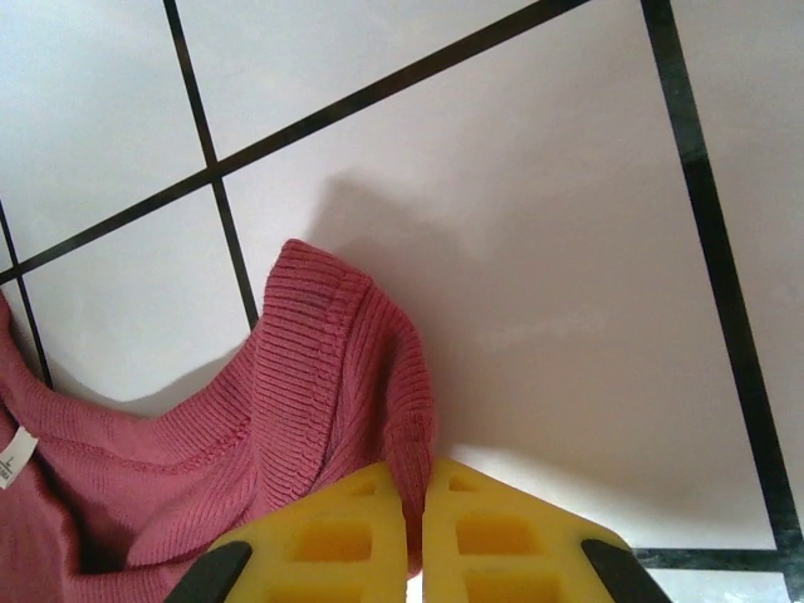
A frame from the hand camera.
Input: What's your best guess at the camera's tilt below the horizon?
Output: 63 deg.
